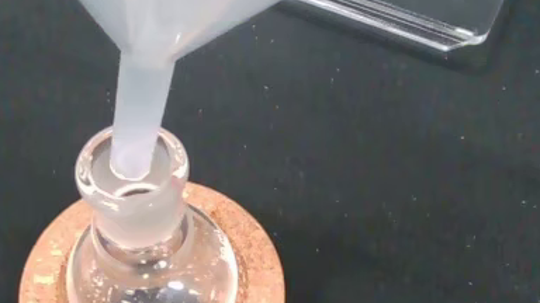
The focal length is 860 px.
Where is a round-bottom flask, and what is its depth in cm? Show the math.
Pixel: (152, 274)
Opposite edges: (74, 246), (230, 250)
Size in the image = sqrt((230 - 74)^2 + (250 - 246)^2) = 156 px
True size ≈ 4.5 cm
Depth = focal length * true size / size in the image = 860 * 4.5 / 156 = 24.8 cm
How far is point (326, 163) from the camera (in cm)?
31.3
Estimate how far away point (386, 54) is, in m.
0.341
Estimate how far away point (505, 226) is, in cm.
29.9
